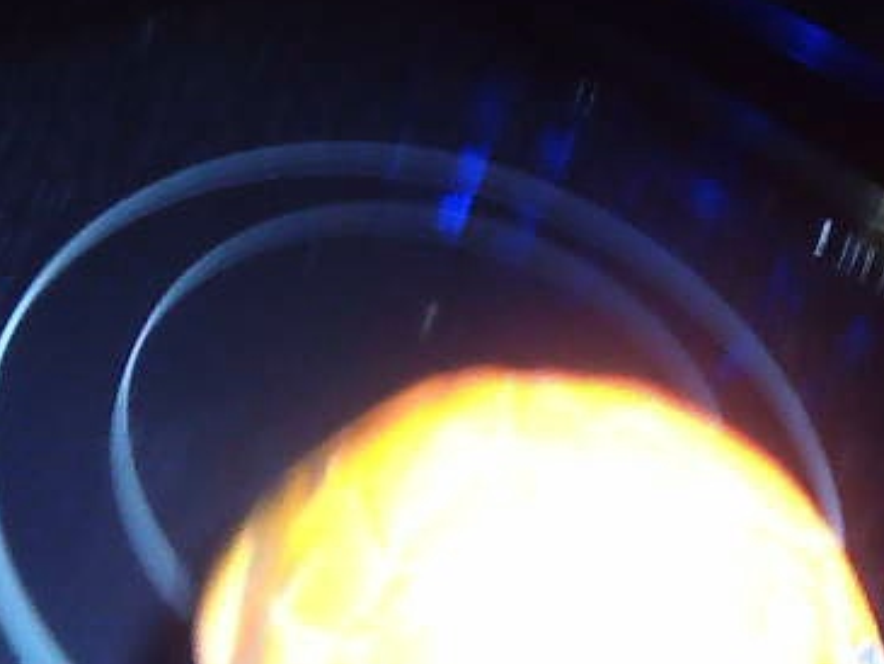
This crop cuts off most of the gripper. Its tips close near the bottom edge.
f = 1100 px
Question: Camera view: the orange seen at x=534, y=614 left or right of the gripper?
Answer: Right.

